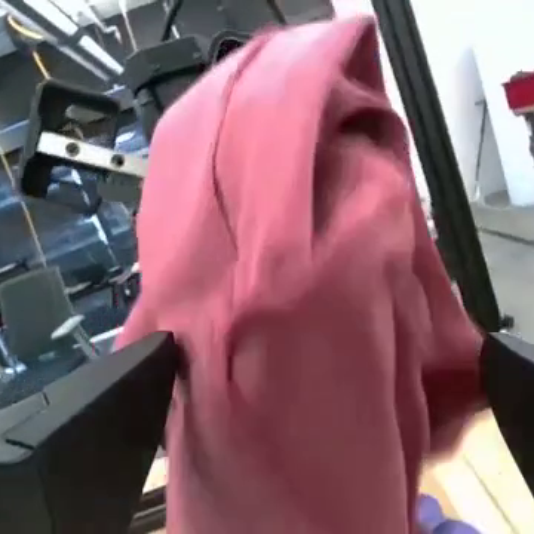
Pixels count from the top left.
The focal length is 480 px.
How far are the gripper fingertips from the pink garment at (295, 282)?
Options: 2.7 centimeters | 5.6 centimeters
2.7 centimeters
